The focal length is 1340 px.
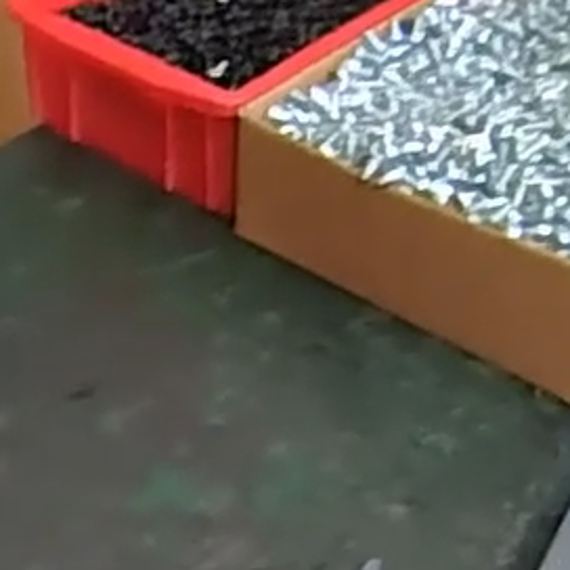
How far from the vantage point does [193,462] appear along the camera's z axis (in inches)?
17.37

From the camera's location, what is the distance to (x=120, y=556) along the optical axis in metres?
0.406

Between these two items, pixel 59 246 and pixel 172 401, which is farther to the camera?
pixel 59 246

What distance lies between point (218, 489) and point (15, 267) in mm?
141

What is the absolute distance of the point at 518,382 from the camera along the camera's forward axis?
18.74 inches

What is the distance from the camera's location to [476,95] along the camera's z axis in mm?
547

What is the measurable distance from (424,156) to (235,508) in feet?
0.477

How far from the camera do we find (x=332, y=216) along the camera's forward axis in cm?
50.7

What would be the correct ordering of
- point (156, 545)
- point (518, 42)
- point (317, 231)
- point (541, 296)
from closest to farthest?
point (156, 545), point (541, 296), point (317, 231), point (518, 42)

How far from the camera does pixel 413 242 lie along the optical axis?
484 millimetres

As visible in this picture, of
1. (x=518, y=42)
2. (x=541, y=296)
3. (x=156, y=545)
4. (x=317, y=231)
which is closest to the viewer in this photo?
(x=156, y=545)

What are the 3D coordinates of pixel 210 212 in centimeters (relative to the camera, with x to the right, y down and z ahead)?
(-3.0, -2.9, 55.0)

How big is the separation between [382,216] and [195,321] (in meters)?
0.078

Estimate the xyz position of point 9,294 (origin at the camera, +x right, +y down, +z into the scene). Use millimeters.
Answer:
(-104, 3, 504)

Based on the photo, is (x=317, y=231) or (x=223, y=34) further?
(x=223, y=34)

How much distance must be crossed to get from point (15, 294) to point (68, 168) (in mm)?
83

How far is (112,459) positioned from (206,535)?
46 millimetres

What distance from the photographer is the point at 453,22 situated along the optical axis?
0.578 metres

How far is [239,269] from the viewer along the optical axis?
1.725 ft

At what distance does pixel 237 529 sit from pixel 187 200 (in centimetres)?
17.8

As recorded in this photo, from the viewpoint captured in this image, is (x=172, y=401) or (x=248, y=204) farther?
(x=248, y=204)

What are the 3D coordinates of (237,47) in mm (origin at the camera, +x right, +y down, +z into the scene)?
(-21, -102, 586)

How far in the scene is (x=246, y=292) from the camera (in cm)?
51.3
